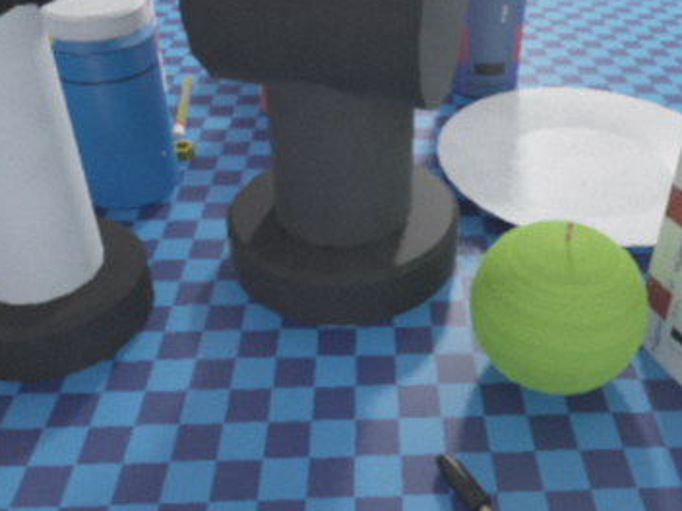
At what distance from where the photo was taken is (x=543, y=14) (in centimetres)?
75.8

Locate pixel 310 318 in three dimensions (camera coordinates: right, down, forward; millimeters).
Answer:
(-15, 32, 391)

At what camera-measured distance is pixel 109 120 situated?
17.35 inches

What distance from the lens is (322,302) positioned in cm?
38.3

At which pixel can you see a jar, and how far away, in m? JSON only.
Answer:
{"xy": [495, 0], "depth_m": 0.541}

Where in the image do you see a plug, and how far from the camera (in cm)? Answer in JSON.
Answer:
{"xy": [467, 490], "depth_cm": 30.6}

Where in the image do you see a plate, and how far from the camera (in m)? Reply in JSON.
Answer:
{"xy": [566, 159], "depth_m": 0.515}

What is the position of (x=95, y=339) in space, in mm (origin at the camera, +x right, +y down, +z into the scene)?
(-116, 39, 371)

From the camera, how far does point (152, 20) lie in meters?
0.572

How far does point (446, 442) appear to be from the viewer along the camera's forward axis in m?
0.336

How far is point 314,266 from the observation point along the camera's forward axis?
1.252ft

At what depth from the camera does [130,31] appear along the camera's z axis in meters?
0.421

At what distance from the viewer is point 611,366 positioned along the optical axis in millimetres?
318
